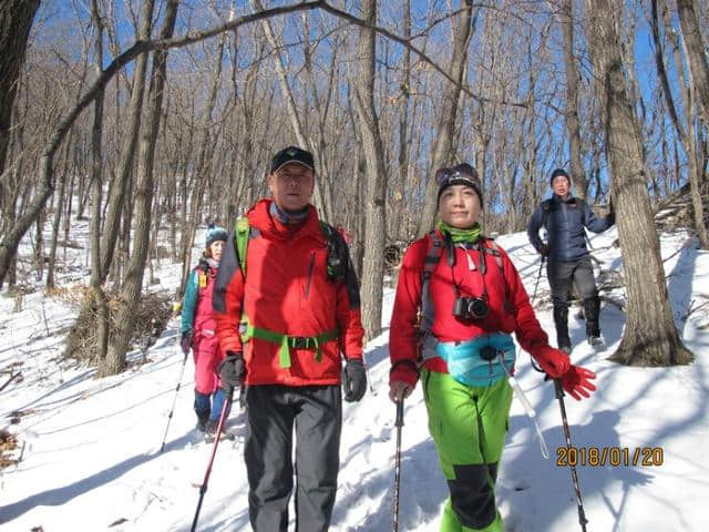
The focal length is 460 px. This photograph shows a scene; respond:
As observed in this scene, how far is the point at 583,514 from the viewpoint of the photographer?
2.35 metres

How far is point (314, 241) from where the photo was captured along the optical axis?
258cm

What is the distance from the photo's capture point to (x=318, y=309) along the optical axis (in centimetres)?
249

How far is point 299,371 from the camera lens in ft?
7.87

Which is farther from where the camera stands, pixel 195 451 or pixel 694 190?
pixel 694 190

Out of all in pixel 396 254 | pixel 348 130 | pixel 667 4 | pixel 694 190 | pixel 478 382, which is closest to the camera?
pixel 478 382

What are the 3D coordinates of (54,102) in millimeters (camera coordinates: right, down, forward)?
(-8006, -4366, 12406)

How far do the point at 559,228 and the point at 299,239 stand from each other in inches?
162

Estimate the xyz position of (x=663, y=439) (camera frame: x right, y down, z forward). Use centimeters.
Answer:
(225, 126, 338)

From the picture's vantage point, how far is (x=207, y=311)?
193 inches

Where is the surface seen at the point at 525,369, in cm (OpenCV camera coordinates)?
(197, 119, 534)

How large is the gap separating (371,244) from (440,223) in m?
4.37

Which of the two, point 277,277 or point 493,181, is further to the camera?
point 493,181

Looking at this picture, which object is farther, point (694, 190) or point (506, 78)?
point (506, 78)

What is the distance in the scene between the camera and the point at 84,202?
135 ft

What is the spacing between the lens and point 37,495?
4.16 m

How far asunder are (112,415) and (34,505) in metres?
2.52

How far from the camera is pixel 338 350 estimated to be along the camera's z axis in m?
2.59

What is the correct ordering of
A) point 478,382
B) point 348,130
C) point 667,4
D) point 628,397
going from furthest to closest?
point 348,130 > point 667,4 > point 628,397 > point 478,382

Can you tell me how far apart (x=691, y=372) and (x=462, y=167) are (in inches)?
138

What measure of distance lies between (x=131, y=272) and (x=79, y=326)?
2793mm

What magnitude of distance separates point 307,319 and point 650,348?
3.91 m

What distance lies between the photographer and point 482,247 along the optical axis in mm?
2490
